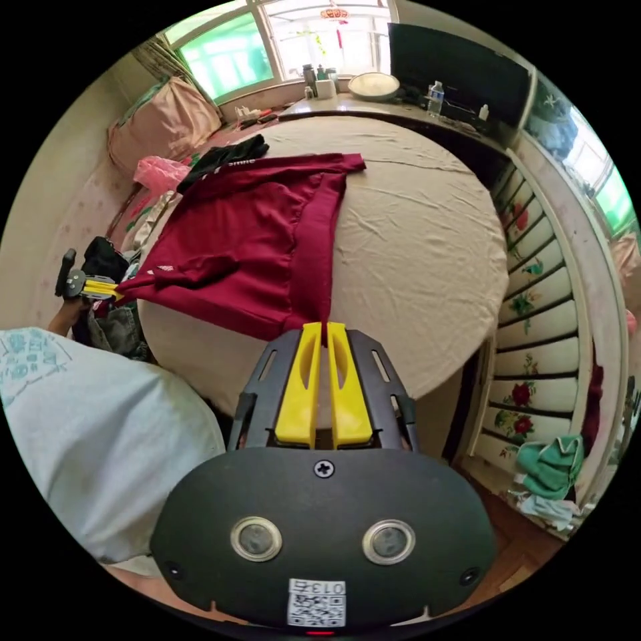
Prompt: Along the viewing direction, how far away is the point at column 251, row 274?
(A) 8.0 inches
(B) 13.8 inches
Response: (B)

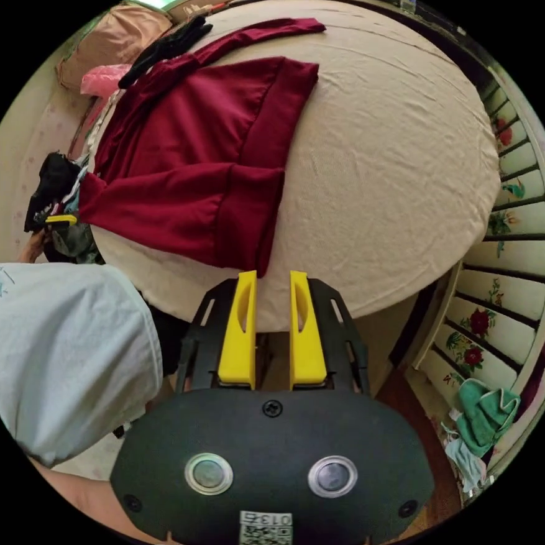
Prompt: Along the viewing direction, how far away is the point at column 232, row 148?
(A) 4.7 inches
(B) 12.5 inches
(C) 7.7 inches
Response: (C)

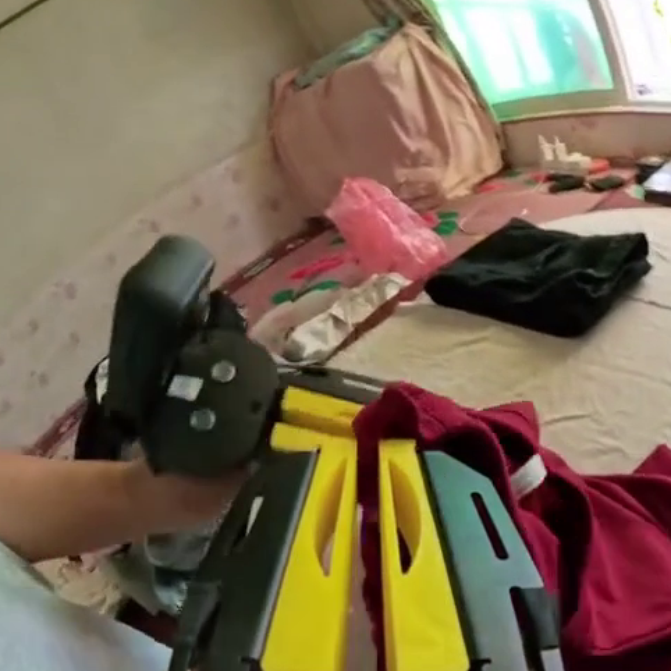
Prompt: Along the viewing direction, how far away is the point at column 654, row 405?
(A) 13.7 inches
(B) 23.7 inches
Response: (A)

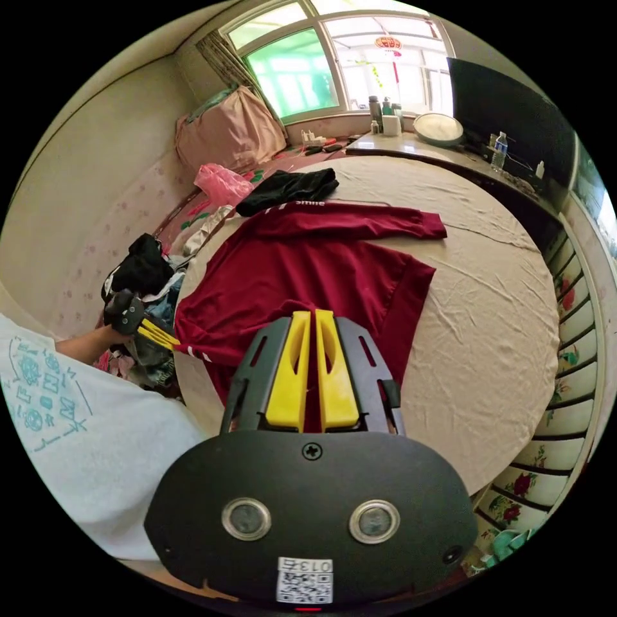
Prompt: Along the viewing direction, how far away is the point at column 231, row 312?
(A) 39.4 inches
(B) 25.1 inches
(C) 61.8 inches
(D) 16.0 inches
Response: (D)

